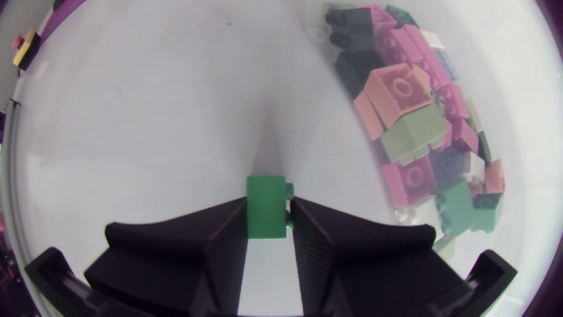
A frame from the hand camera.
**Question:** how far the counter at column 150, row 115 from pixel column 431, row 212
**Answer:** 202 mm.

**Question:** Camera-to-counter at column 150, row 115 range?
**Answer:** 133 mm.

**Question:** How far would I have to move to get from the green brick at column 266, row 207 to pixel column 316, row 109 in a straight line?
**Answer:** 79 mm.

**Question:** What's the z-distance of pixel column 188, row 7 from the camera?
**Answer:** 159 mm.

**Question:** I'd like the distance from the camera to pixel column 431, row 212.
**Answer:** 85 mm.

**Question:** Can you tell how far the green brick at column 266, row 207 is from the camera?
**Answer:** 97 mm.

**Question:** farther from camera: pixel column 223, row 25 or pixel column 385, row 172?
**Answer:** Pixel column 223, row 25.

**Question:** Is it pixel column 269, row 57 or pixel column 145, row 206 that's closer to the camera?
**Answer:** Pixel column 145, row 206.

